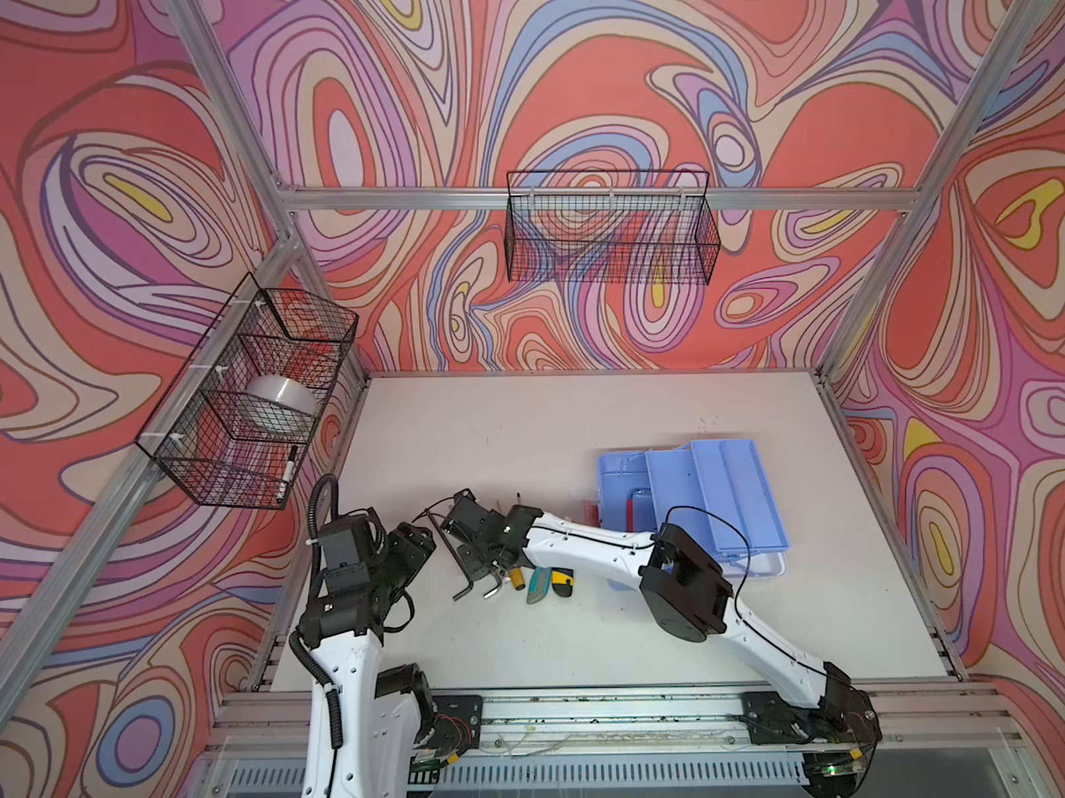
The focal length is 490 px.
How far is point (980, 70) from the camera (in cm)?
77.8
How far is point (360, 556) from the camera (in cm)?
60.7
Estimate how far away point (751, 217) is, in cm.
99.2
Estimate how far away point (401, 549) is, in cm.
71.3
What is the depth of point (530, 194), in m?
0.894
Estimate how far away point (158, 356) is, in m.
0.668
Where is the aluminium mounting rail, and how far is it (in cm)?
(246, 721), 75.9 cm
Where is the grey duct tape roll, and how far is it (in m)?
(289, 392), 0.753 m
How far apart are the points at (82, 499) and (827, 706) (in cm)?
93.6
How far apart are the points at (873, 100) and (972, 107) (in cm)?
15.3
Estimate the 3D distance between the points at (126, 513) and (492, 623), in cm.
53.8
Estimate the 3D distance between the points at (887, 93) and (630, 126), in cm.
42.8
